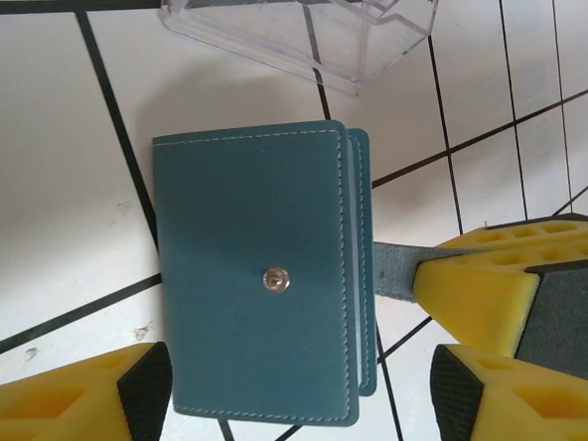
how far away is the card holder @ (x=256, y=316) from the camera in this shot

approximately 0.141 metres

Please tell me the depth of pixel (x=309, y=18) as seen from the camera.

approximately 0.191 metres

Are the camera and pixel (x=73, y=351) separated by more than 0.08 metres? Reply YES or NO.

YES

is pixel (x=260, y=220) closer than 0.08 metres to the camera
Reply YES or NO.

NO

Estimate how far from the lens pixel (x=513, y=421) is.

approximately 0.060 metres

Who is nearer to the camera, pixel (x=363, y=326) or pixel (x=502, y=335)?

pixel (x=502, y=335)

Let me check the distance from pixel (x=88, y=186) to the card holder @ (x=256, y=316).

approximately 0.075 metres

